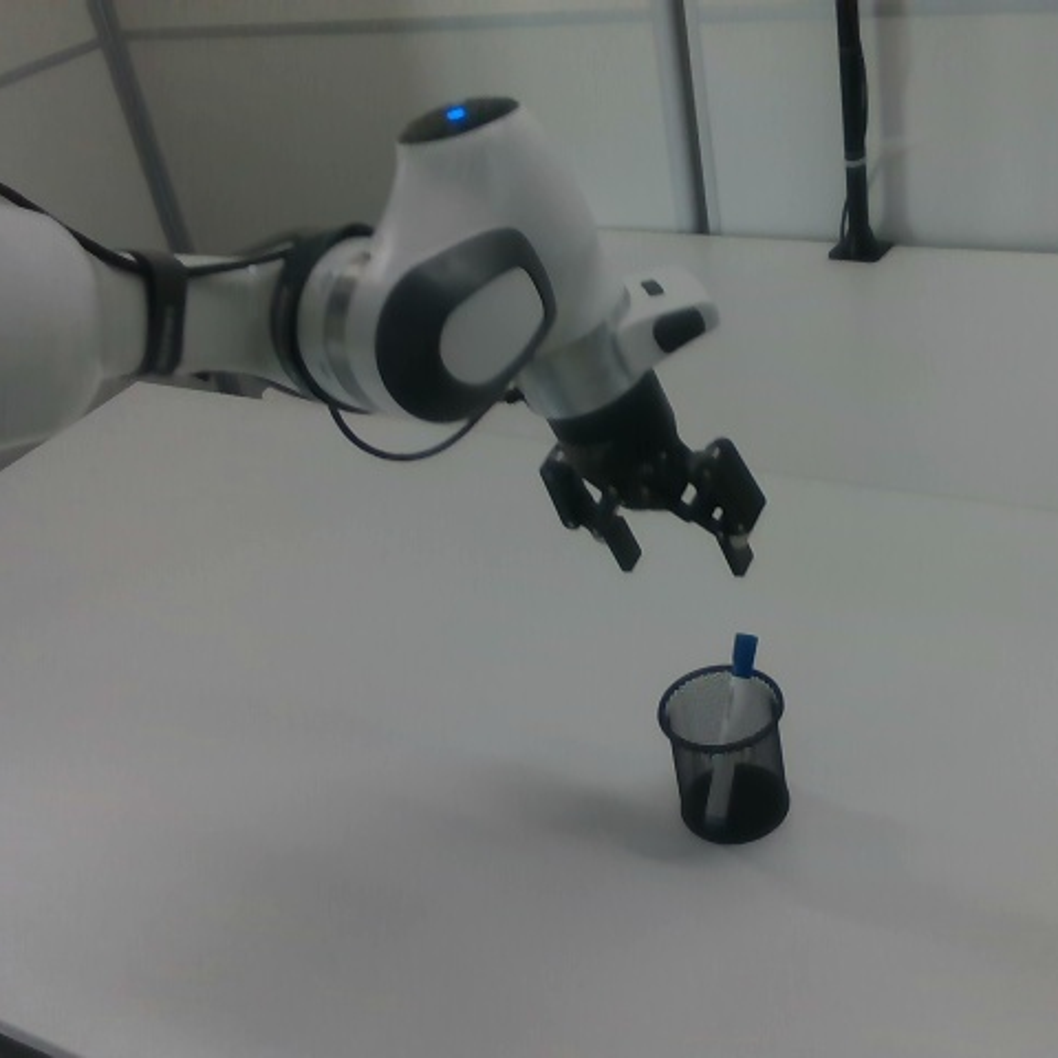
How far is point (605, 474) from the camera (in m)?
0.836
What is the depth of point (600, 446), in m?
0.820
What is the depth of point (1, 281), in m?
0.525
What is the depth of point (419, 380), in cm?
68.9
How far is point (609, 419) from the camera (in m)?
0.809
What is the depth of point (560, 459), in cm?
89.8
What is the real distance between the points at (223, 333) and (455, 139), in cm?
16.6
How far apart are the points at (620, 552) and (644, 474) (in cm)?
9.5
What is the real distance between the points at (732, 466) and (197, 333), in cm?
32.7
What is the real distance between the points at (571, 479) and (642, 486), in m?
0.068
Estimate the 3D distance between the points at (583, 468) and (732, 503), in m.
0.097
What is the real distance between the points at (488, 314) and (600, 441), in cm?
14.5
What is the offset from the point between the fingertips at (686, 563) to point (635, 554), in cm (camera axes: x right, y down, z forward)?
-3.6, -0.6, 2.5
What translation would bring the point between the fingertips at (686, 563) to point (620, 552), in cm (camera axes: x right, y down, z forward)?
-4.6, -0.8, 0.8
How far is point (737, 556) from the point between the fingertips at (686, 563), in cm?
5.2
